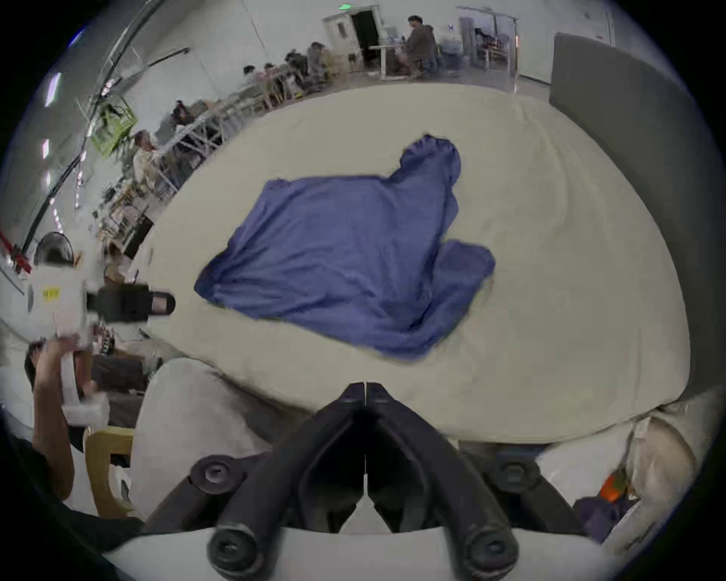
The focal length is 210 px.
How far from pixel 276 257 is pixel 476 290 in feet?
1.022

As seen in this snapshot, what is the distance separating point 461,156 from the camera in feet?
1.262

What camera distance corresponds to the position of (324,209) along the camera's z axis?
370mm

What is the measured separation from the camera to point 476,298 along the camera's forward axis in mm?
253

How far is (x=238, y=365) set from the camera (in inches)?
10.84

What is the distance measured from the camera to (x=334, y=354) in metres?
0.257

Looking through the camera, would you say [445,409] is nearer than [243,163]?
Yes

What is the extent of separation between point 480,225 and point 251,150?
88.1 centimetres

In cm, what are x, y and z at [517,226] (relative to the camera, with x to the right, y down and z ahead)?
(25.2, -10.4, 28.2)

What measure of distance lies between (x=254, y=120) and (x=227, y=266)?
142.9 centimetres

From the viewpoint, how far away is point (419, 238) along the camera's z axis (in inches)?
11.55

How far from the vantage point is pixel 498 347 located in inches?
8.71

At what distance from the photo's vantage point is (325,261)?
12.46 inches

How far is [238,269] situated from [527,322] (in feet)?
1.524

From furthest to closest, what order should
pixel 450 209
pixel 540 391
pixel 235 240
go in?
pixel 235 240, pixel 450 209, pixel 540 391

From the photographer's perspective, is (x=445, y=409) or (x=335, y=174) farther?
(x=335, y=174)

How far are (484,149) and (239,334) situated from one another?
0.636m

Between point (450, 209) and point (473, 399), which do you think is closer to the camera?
point (473, 399)

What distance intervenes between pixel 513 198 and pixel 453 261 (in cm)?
20.3

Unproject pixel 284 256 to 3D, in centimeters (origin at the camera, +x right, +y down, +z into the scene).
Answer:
(-13.0, -5.7, 33.9)

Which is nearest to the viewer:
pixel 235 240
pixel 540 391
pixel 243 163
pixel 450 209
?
pixel 540 391

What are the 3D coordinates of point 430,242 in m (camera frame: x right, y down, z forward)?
(0.094, -0.068, 0.286)

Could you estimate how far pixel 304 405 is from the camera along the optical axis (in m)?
0.234
